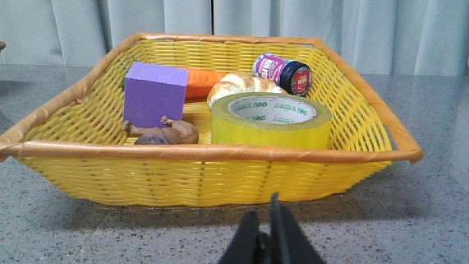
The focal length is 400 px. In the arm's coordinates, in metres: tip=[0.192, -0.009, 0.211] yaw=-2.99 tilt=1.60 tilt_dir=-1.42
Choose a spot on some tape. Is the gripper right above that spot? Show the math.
Tape: at (271, 133)
Where the gripper would land: below the image
Error right in the image ≈ 0.005 m
Error up in the image ≈ 0.203 m
Image right, in the arm's axes = (cos(yaw), sin(yaw)) = (cos(-2.99), sin(-2.99)) = (-0.989, -0.151)
Image up, in the arm's axes = (-sin(yaw), cos(yaw)) = (0.151, -0.989)
Move = error right * image right + error up * image up = 0.005 * (-0.989, -0.151) + 0.203 * (0.151, -0.989) = (0.026, -0.202) m
Goal = tip + move = (0.192, -0.009) + (0.026, -0.202) = (0.218, -0.211) m
Length of the move = sqrt(0.026^2 + (-0.202)^2) = 0.204 m
Lined up (within 0.02 m)? 0.204 >= 0.02, so no
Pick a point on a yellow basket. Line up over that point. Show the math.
Yellow basket: at (214, 152)
Where the gripper would land: below the image
Error right in the image ≈ -0.034 m
Error up in the image ≈ 0.149 m
Image right, in the arm's axes = (cos(yaw), sin(yaw)) = (cos(-2.99), sin(-2.99)) = (-0.989, -0.151)
Image up, in the arm's axes = (-sin(yaw), cos(yaw)) = (0.151, -0.989)
Move = error right * image right + error up * image up = -0.034 * (-0.989, -0.151) + 0.149 * (0.151, -0.989) = (0.056, -0.142) m
Goal = tip + move = (0.192, -0.009) + (0.056, -0.142) = (0.248, -0.151) m
Length of the move = sqrt(0.056^2 + (-0.142)^2) = 0.153 m
Lined up before the move (within 0.02 m)? 0.153 >= 0.02, so no
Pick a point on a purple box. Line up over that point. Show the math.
Purple box: at (154, 93)
Where the gripper would land: below the image
Error right in the image ≈ -0.113 m
Error up in the image ≈ 0.304 m
Image right, in the arm's axes = (cos(yaw), sin(yaw)) = (cos(-2.99), sin(-2.99)) = (-0.989, -0.151)
Image up, in the arm's axes = (-sin(yaw), cos(yaw)) = (0.151, -0.989)
Move = error right * image right + error up * image up = -0.113 * (-0.989, -0.151) + 0.304 * (0.151, -0.989) = (0.158, -0.284) m
Goal = tip + move = (0.192, -0.009) + (0.158, -0.284) = (0.350, -0.293) m
Length of the move = sqrt(0.158^2 + (-0.284)^2) = 0.325 m
Lined up before the move (within 0.02 m)? 0.325 >= 0.02, so no
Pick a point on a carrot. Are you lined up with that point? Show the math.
Carrot: at (207, 81)
Where the gripper would land: below the image
Error right in the image ≈ -0.076 m
Error up in the image ≈ 0.418 m
Image right, in the arm's axes = (cos(yaw), sin(yaw)) = (cos(-2.99), sin(-2.99)) = (-0.989, -0.151)
Image up, in the arm's axes = (-sin(yaw), cos(yaw)) = (0.151, -0.989)
Move = error right * image right + error up * image up = -0.076 * (-0.989, -0.151) + 0.418 * (0.151, -0.989) = (0.138, -0.402) m
Goal = tip + move = (0.192, -0.009) + (0.138, -0.402) = (0.330, -0.411) m
Length of the move = sqrt(0.138^2 + (-0.402)^2) = 0.425 m
Lined up (within 0.02 m)? 0.425 >= 0.02, so no
